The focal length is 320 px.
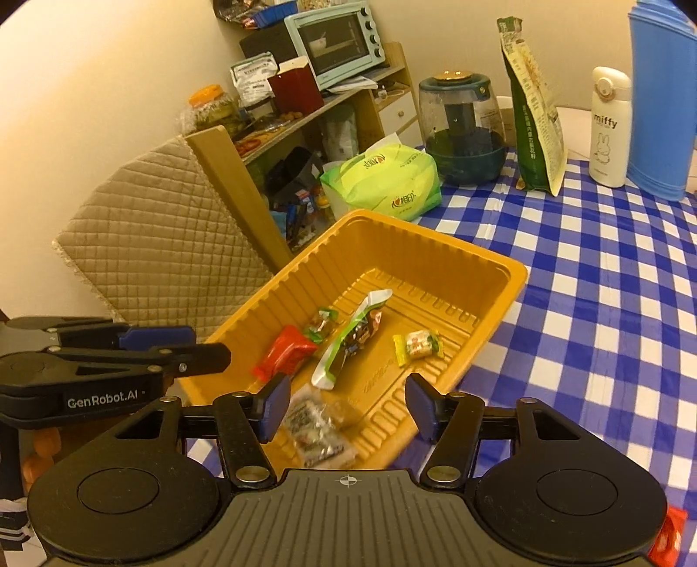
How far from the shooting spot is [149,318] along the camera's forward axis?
2.431 feet

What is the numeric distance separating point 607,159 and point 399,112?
3.193 ft

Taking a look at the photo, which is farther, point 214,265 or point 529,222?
point 214,265

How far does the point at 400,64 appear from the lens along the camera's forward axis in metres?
1.05

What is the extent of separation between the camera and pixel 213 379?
0.992ft

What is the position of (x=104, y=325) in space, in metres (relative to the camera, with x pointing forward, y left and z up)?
(0.168, 0.156, -0.015)

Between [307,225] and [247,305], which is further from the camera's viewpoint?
[307,225]

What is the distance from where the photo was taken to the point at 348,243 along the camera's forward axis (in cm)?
36.7

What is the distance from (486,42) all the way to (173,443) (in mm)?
1321

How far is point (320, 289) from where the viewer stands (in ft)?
1.18

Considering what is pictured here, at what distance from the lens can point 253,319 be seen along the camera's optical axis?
32.2cm

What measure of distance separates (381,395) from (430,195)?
0.886 ft

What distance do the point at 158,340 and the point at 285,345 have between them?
139mm

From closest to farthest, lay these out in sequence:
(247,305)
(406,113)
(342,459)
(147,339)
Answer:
(147,339), (342,459), (247,305), (406,113)

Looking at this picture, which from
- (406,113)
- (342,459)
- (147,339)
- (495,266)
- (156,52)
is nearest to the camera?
(147,339)

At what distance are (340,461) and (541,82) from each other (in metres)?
0.57

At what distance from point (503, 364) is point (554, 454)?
22.7cm

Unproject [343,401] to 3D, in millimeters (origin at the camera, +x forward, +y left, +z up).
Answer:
(270, 2, -85)

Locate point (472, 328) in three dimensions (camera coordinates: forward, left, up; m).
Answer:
(0.295, -0.120, -0.025)

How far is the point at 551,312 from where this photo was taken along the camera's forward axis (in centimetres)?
27.7

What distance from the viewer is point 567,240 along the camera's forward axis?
0.32 meters

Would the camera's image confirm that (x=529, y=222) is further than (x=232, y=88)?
No

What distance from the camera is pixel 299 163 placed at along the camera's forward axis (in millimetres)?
1107
